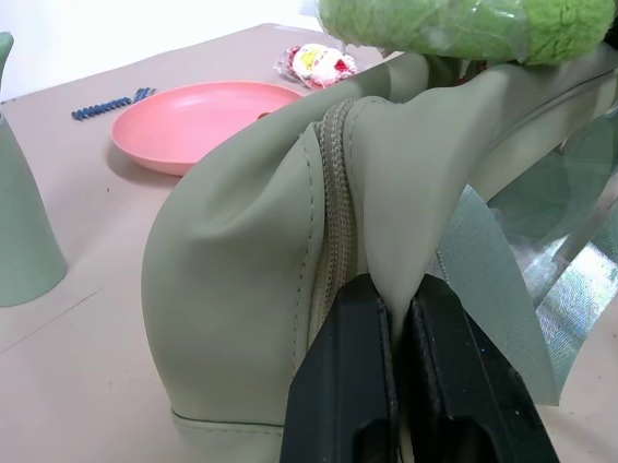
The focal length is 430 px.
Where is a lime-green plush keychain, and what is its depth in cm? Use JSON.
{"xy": [527, 32], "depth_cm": 10.2}
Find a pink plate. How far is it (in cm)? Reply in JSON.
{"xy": [166, 131], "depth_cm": 47.0}
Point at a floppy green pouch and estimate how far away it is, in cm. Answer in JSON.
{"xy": [343, 186], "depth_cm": 9.6}
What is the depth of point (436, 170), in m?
0.085
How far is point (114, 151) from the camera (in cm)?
43.3
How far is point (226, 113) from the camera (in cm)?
50.5
